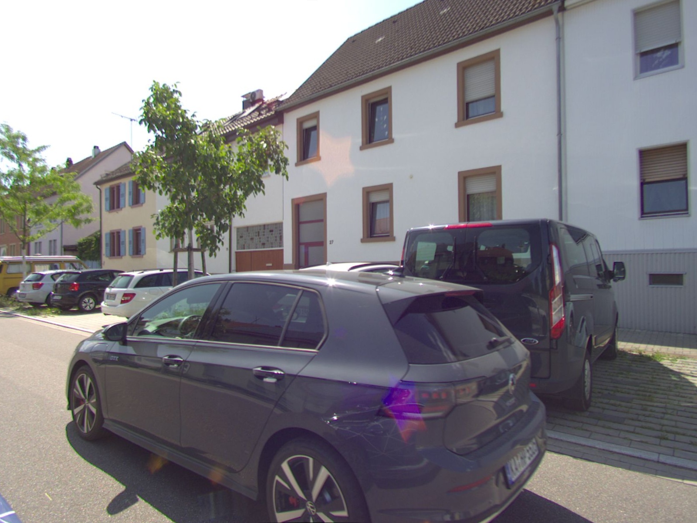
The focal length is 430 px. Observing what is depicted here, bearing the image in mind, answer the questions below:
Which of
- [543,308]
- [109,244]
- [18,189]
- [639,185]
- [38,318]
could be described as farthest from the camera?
[109,244]

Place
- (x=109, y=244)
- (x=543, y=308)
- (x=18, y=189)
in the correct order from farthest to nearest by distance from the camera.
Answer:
(x=109, y=244) → (x=18, y=189) → (x=543, y=308)

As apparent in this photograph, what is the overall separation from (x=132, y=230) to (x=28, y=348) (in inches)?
744

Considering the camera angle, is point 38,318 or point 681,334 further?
point 38,318

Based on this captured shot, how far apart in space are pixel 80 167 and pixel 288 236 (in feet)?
107

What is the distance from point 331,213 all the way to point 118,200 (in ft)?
59.8

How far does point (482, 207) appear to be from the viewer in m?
12.7

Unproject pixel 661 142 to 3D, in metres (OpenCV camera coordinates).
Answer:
(6.60, -2.45, 9.76)

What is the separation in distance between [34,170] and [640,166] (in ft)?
71.0

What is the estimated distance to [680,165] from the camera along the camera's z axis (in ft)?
31.9

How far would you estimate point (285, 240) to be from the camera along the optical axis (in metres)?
16.9

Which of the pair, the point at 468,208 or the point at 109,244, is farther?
the point at 109,244

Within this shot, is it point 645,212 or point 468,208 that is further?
point 468,208

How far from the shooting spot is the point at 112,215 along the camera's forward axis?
2690 centimetres

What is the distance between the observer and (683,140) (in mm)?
9520

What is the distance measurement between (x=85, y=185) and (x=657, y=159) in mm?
36534

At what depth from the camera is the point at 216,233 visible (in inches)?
358

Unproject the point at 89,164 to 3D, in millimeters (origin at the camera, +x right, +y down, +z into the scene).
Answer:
(-22813, -8256, 36665)

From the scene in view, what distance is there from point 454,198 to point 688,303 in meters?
5.69

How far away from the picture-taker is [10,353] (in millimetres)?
7563

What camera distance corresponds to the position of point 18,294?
15.5 m

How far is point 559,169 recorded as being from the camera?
11.0 meters

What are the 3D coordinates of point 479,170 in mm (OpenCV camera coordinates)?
(3559, -2419, 12164)
